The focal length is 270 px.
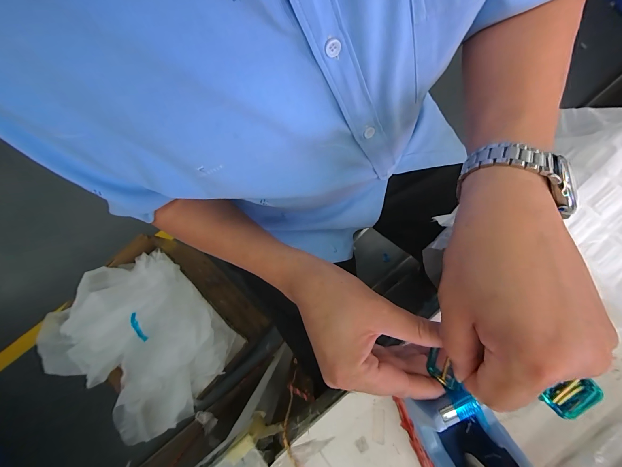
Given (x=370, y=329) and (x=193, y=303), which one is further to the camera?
(x=193, y=303)

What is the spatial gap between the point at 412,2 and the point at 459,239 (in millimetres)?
151

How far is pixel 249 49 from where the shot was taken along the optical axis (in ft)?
0.566

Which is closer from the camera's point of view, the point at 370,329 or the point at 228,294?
the point at 370,329

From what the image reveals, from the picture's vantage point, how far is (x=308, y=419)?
0.995ft

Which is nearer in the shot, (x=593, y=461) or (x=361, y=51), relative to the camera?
(x=361, y=51)

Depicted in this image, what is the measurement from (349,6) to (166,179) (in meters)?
0.188

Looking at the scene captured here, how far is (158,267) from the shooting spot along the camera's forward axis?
0.727 metres

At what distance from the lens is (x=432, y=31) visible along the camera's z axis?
181 millimetres

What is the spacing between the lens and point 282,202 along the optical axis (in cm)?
30.8

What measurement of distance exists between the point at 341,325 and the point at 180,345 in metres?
0.615

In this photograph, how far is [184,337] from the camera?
0.677 metres

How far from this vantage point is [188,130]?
19.4cm

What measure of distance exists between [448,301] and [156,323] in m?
0.695

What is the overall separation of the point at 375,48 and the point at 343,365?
22.9 centimetres

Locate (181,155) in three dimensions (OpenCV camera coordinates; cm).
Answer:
(-10.1, -6.1, 20.9)

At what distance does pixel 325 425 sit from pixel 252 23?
362 millimetres

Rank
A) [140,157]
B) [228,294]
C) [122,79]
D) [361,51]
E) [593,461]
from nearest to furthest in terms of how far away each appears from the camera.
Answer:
[122,79] → [361,51] → [140,157] → [593,461] → [228,294]

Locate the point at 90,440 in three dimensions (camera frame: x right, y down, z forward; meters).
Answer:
(-1.008, 0.947, 1.223)

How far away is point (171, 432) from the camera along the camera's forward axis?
0.622m

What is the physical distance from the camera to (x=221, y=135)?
7.95 inches

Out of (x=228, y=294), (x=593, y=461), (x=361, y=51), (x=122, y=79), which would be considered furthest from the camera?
(x=228, y=294)

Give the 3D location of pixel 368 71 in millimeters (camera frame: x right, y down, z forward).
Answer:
(43, -121, 200)
